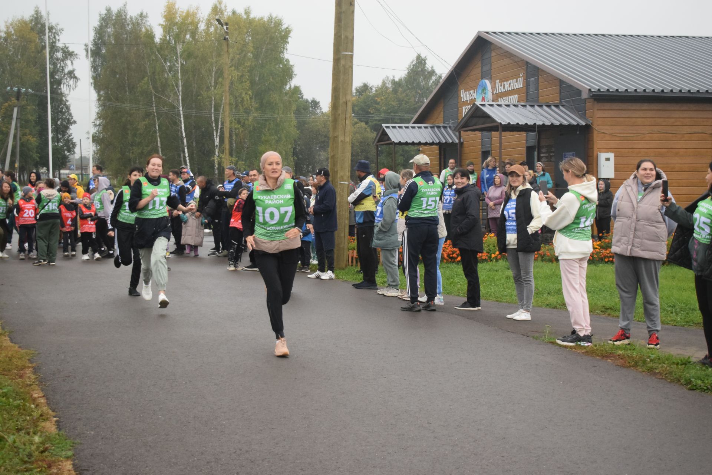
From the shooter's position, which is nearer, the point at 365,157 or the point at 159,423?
the point at 159,423

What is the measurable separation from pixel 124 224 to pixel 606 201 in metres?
11.1

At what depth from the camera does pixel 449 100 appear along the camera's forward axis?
96.9 ft

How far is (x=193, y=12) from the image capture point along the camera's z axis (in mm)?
61406

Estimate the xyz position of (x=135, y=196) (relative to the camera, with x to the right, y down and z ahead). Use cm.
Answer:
(-297, -55, 1045)

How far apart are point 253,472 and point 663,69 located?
22.1m

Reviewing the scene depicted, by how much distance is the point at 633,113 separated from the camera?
2089 cm

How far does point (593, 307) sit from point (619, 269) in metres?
2.98

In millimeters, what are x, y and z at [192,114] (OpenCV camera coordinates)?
(-12761, -9596, 60562)

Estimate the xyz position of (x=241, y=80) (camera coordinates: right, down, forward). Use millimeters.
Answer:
(-8825, -12101, 59938)

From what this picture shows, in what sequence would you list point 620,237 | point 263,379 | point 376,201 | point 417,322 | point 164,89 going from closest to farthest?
point 263,379, point 620,237, point 417,322, point 376,201, point 164,89

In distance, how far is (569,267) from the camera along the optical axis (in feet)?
26.6

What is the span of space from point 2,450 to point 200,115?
58.0 metres

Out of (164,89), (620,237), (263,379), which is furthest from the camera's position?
(164,89)

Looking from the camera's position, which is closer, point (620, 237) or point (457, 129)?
point (620, 237)

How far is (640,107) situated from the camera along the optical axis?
20922 millimetres

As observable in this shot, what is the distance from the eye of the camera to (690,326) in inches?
377

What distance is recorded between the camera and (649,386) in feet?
21.1

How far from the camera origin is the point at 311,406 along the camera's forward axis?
18.9 feet

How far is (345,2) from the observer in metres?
15.5

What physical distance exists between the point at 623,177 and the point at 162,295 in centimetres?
1476

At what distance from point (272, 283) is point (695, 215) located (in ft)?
13.1

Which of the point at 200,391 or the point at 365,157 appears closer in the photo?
the point at 200,391
